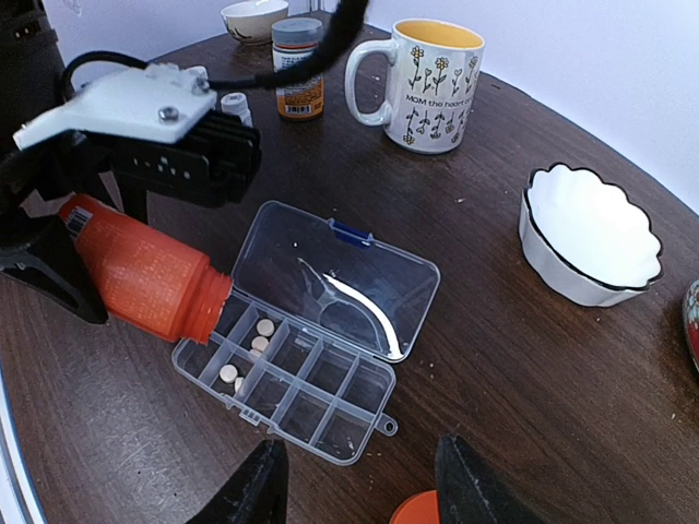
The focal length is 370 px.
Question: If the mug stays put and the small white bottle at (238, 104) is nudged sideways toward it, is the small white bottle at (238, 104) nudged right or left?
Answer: right

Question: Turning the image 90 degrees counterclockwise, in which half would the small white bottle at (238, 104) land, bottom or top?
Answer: bottom

